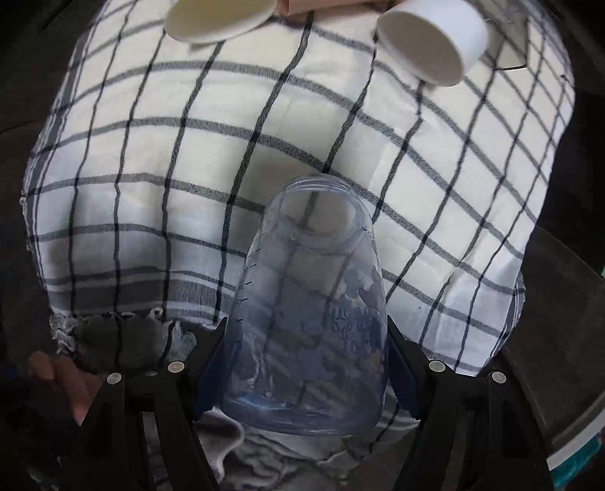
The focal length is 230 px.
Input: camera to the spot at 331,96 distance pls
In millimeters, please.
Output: 139
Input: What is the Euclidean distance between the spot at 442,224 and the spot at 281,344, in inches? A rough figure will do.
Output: 7
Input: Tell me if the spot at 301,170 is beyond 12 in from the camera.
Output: No
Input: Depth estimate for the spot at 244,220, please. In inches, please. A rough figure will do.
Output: 7
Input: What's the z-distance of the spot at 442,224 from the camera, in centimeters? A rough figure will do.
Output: 19
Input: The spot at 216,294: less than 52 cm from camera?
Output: Yes
